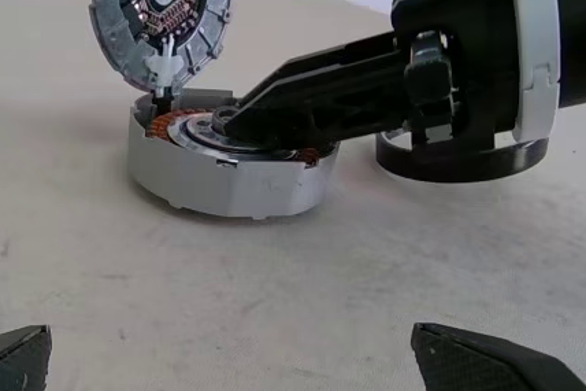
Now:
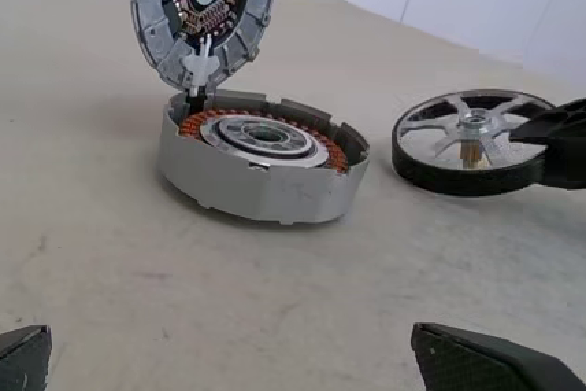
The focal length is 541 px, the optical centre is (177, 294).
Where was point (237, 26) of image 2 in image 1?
[199, 24]
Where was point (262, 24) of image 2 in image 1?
[224, 20]
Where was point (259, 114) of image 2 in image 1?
[226, 111]
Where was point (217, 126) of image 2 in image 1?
[184, 126]
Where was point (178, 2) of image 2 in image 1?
[137, 3]
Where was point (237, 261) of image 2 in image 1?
[203, 259]
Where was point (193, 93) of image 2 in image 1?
[159, 94]
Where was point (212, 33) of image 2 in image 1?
[175, 33]
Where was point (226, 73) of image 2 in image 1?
[191, 72]
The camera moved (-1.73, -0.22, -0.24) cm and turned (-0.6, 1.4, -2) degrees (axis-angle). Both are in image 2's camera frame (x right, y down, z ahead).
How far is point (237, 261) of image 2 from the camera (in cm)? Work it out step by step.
Match in image 1: (203, 259)
Lens distortion: small
With the camera's turn undone = (203, 259) rotated by (0.6, -1.4, 2) degrees = (191, 254)
Shift in x = 191 - 237 = -46 px
Pixels from centre = 191 - 177 = 14 px
Depth = (focal length * move right - pixels from centre * move ahead) / shift = (541 * (-1.73) - 14 * (-0.24)) / (-46) = (-935.93 - (-3.36)) / (-46) = -932.57 / (-46) = 20.3 cm
